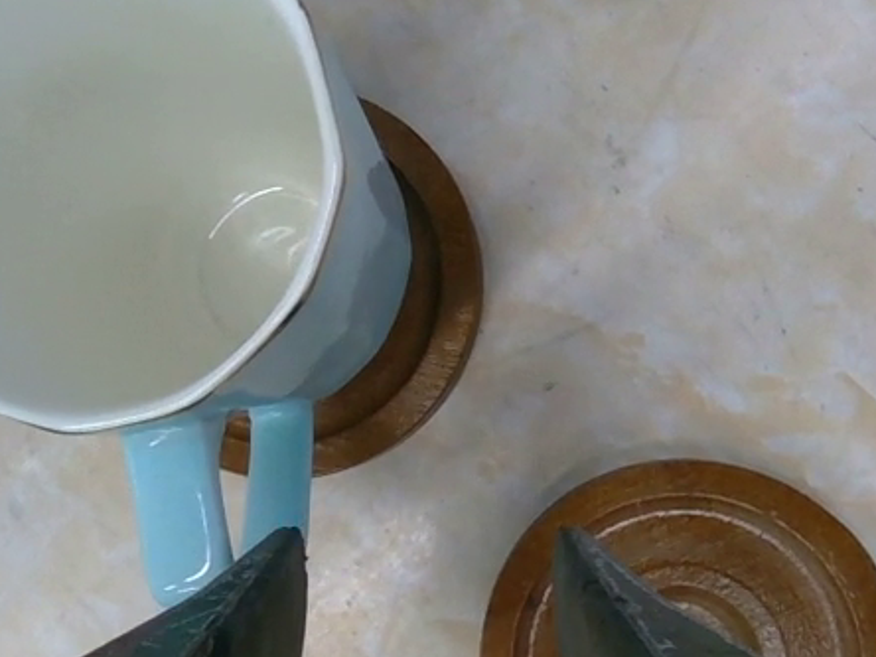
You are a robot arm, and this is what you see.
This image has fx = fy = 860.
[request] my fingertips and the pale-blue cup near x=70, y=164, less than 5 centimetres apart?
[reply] Nope.
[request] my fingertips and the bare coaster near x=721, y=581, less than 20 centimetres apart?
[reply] Yep.
